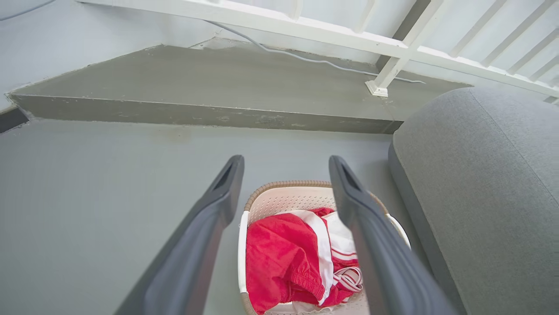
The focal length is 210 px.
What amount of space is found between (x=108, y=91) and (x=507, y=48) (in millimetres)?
1275

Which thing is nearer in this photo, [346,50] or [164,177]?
[164,177]

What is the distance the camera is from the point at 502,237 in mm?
340

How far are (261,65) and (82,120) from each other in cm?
51.7

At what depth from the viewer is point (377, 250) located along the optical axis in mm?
62

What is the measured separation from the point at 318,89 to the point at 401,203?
43.6cm

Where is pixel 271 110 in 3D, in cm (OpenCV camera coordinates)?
(-1.9, -11.2, 59.8)

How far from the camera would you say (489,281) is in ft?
1.140

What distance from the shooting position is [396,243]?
63 mm

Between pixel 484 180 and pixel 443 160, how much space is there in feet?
0.285

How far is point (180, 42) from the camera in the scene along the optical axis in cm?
66.9

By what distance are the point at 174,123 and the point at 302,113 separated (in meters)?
0.355

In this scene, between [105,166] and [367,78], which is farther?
[367,78]

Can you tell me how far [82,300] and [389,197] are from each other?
72.2 centimetres

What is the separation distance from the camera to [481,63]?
77.7cm

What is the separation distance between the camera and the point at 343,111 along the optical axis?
67.8 cm

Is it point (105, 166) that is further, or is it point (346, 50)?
point (346, 50)

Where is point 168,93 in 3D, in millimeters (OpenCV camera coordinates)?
(-279, -142, 534)

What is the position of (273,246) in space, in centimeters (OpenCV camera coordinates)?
(-0.9, 17.9, 39.4)

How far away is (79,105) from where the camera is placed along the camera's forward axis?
47.5 centimetres

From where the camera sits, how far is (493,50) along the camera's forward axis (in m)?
0.748
